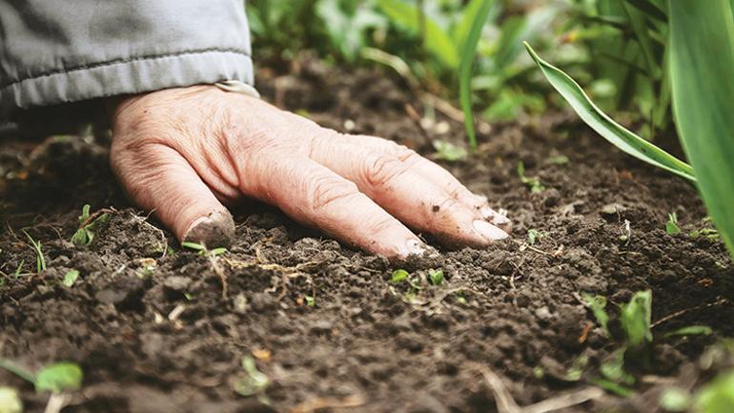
To pick up the small sprout at <637, 320>, how wide is it across? Measure in centimetres.
1.2 centimeters
